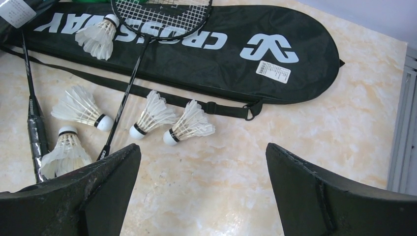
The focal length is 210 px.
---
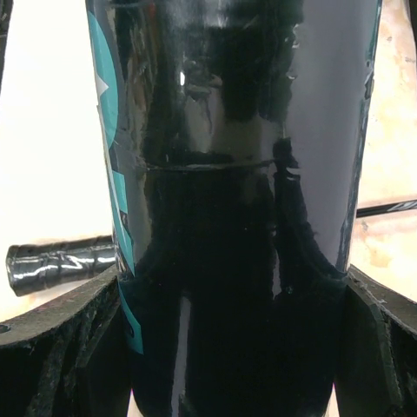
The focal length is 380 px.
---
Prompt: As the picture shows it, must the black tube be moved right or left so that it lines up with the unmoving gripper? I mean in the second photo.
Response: right

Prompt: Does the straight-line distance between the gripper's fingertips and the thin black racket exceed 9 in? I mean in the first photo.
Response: Yes

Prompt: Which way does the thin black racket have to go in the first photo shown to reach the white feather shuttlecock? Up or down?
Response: down

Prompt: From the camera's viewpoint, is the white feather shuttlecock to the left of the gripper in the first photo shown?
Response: Yes

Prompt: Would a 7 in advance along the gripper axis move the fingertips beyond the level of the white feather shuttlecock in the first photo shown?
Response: Yes

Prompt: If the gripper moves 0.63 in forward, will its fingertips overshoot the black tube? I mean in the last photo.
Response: No

